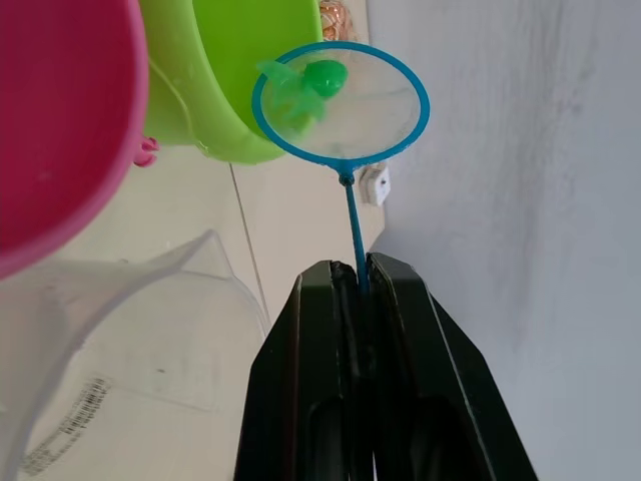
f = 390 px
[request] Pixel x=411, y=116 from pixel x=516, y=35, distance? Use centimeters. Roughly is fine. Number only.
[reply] 41
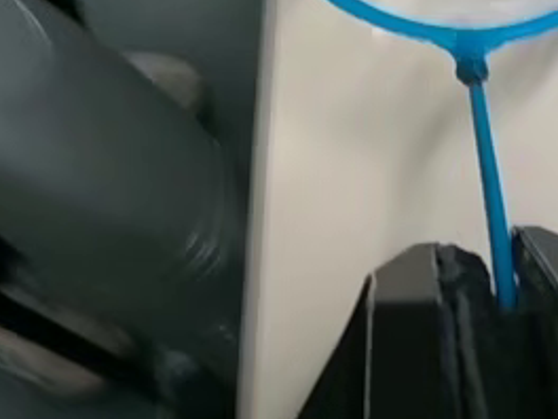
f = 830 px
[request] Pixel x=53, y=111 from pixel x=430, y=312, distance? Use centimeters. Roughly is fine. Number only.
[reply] 32
